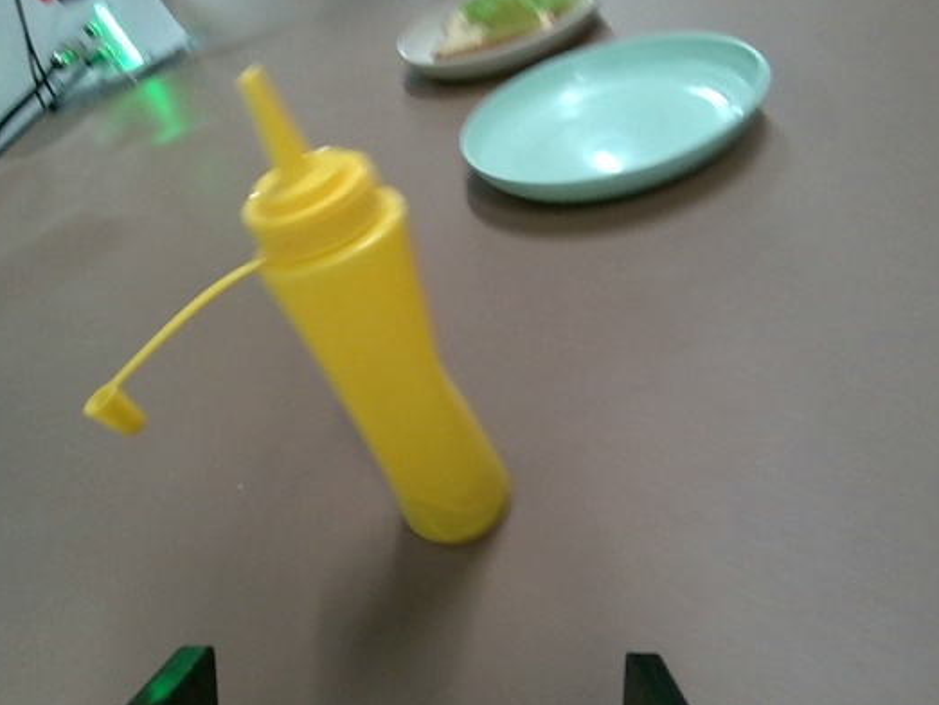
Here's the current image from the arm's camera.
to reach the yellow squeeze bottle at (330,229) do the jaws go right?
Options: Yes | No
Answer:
No
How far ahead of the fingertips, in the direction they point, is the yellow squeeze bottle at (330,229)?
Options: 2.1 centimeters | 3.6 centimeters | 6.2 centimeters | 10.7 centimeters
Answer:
3.6 centimeters
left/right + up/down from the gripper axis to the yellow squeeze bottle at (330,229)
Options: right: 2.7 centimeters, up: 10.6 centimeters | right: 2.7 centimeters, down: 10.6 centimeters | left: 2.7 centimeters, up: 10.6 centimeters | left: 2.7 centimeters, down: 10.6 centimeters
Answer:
left: 2.7 centimeters, up: 10.6 centimeters
